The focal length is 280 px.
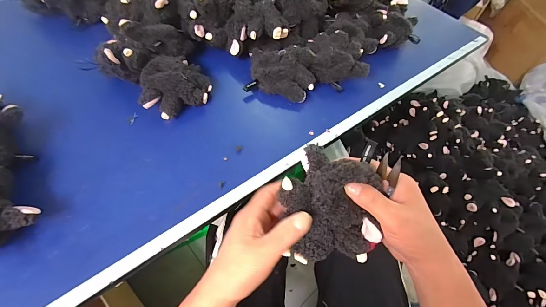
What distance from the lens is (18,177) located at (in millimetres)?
397

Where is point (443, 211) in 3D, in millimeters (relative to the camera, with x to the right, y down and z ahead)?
(525, 178, 849)

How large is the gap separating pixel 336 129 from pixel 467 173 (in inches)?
27.02

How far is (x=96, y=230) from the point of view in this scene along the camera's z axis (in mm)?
372

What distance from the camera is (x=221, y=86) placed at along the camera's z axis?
20.96 inches

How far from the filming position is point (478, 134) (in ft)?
3.224

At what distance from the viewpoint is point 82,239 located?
365 mm

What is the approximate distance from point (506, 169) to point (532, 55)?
71.1 cm

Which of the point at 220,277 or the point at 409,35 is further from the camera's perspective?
the point at 409,35

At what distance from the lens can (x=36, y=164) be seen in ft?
1.357

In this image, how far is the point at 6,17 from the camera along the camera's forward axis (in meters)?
0.628

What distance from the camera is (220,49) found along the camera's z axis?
1.882 feet

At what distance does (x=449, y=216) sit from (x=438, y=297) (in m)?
0.693

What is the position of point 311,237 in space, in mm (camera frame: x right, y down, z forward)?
(39, 87, 286)

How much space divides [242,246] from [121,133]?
1.040ft

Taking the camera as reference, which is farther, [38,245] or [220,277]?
[38,245]

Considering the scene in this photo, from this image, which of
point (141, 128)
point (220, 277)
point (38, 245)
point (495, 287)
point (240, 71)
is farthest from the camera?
point (495, 287)

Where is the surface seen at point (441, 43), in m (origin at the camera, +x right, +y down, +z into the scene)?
(0.405, -0.266, 0.663)

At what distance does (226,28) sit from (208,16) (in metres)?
0.040

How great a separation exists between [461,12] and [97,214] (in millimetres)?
1353

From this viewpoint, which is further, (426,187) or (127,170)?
(426,187)

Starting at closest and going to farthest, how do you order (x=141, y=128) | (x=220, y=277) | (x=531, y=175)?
(x=220, y=277) → (x=141, y=128) → (x=531, y=175)

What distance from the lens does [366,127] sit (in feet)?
3.418
